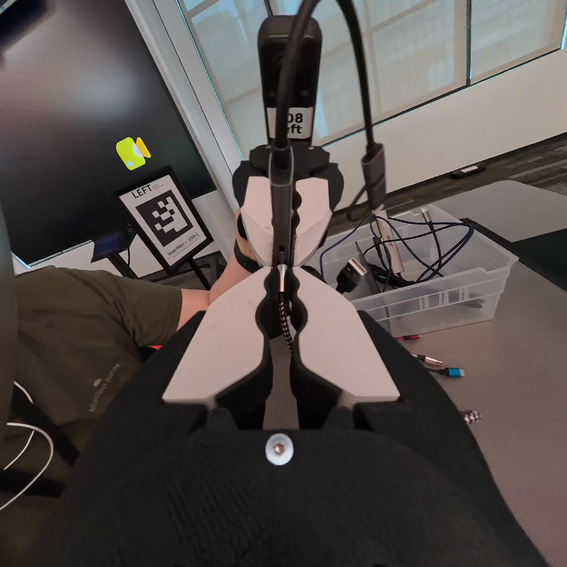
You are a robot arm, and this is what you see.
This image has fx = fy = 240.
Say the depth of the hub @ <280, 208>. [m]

0.11m.

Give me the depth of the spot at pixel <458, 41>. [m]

2.08m.

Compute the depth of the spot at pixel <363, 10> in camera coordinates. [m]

2.02m.

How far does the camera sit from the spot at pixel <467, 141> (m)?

2.41m.

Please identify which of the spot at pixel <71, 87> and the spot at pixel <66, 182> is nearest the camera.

The spot at pixel <71, 87>.

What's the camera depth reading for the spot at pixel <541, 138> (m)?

2.36m.

